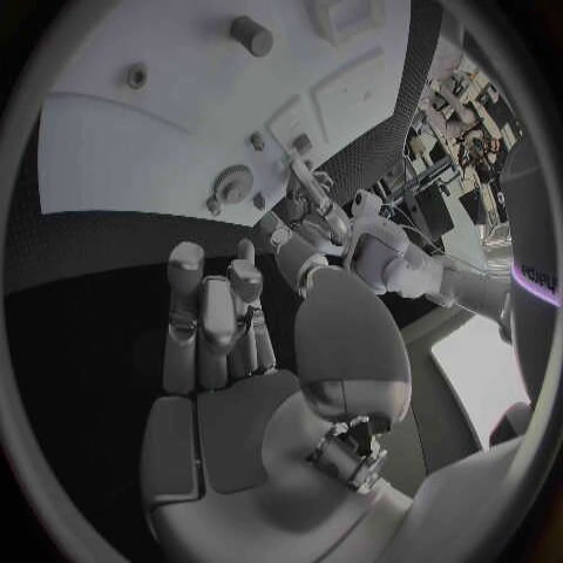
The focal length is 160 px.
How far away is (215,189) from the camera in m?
0.204

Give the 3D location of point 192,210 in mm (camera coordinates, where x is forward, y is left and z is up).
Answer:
(217, 131, 88)

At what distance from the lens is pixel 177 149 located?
0.402 feet

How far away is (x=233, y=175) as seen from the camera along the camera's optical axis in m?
0.188

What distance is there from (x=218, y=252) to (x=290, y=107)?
0.322m

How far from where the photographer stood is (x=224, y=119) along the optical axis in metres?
0.124

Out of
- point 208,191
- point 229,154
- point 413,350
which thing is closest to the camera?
point 229,154

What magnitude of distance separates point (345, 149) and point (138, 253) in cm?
43.1

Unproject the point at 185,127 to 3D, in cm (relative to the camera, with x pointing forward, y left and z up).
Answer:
(10.1, 8.1, 11.0)

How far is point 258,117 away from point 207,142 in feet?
0.203

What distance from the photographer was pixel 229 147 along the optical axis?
159mm

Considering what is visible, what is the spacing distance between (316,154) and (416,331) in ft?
9.116

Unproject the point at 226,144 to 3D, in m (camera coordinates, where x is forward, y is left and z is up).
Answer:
(0.154, 0.059, 0.128)

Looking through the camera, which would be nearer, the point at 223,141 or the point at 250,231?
the point at 223,141

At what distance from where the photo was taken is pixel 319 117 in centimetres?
16.9

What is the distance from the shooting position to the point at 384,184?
161.6cm

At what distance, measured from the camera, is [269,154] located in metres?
0.203

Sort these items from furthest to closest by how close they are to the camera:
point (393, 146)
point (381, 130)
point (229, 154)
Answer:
point (393, 146) > point (381, 130) > point (229, 154)

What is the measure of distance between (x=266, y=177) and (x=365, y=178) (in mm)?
421

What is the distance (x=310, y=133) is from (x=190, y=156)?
0.166 meters

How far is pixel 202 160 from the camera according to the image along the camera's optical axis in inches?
6.04

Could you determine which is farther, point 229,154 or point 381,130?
point 381,130

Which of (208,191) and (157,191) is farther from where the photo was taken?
(208,191)
